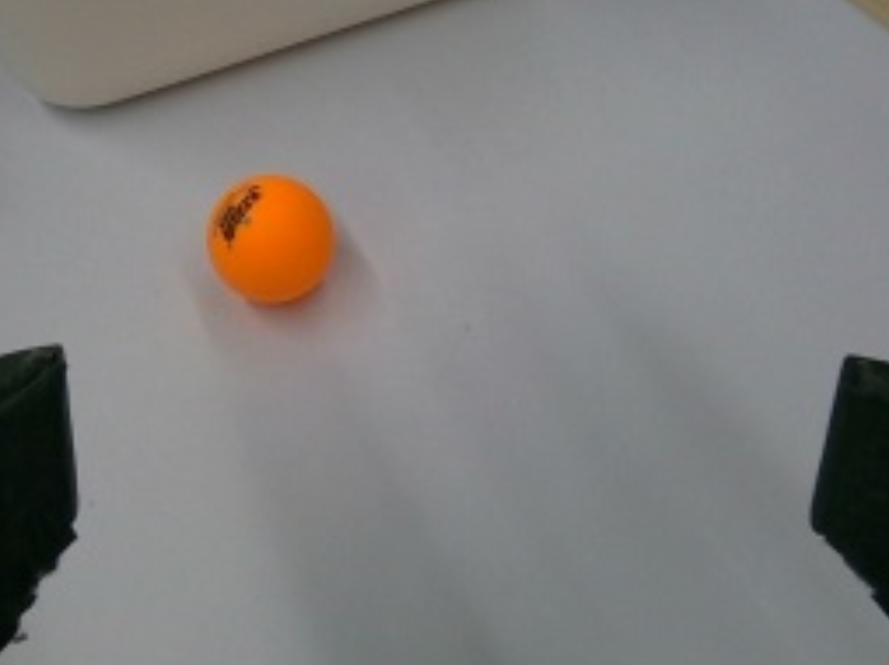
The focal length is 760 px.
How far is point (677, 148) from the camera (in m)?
0.291
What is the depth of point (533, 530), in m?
0.211
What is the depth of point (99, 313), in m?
0.251
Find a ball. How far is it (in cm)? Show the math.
Pixel: (271, 239)
Edge pixels: (271, 176), (271, 306)
Size in the image = 306 - 176 = 130 px
Actual size ≈ 4.0 cm
Depth = focal length × actual size / size in the image = 760 × 4.0 / 130 = 23.4 cm
